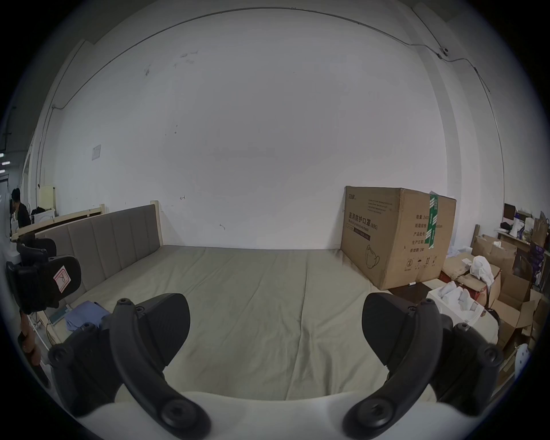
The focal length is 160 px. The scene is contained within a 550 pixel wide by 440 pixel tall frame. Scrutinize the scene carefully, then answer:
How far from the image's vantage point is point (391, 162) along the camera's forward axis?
42.13 inches

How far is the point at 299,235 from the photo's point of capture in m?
1.206

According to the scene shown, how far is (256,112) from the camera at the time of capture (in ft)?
3.376

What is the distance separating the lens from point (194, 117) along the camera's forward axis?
1.020m

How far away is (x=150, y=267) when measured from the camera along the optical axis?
774 mm

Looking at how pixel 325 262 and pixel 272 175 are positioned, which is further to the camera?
pixel 272 175

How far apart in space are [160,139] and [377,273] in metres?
1.799

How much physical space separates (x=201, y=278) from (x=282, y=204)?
0.724m

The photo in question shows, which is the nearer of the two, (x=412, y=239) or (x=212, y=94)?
(x=412, y=239)

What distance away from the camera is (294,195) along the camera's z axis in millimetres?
1152

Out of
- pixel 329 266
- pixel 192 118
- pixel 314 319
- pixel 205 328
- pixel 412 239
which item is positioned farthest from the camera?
pixel 192 118

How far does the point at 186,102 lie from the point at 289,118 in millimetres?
877

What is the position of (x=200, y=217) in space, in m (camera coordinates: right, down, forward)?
(-0.574, -0.024, 1.172)

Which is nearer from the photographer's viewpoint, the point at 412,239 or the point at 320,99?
the point at 412,239

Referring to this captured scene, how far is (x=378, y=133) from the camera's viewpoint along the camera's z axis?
3.387 feet

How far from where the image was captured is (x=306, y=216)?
3.879 ft

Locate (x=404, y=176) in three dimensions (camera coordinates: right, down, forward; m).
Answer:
(1.117, -0.376, 1.086)

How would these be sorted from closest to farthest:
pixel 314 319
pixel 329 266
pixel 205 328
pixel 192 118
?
1. pixel 205 328
2. pixel 314 319
3. pixel 329 266
4. pixel 192 118

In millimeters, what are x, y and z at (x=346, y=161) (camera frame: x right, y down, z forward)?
(540, -445, 1097)

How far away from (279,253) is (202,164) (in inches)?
34.24

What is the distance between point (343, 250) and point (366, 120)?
107.0 centimetres

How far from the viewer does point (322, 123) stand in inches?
41.17

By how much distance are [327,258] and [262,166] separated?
77.9cm
